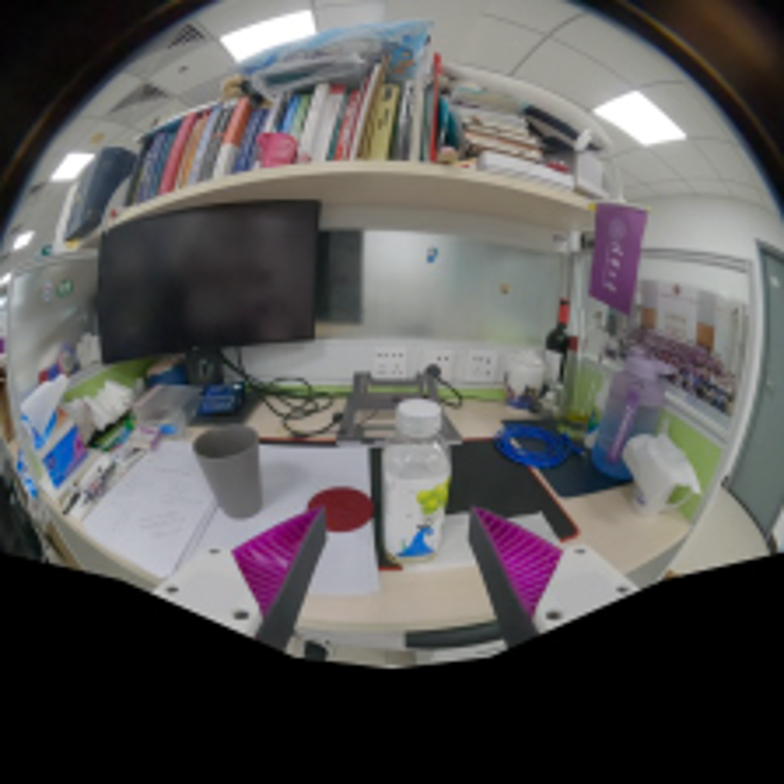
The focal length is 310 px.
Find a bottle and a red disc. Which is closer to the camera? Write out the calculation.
Bottle: at (418, 467), depth ≈ 25.4 cm
Red disc: at (344, 509), depth ≈ 37.1 cm
Depths: 25.4 < 37.1
Closer: bottle
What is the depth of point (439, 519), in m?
0.277
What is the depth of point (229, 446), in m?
0.360
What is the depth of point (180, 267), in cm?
48.2
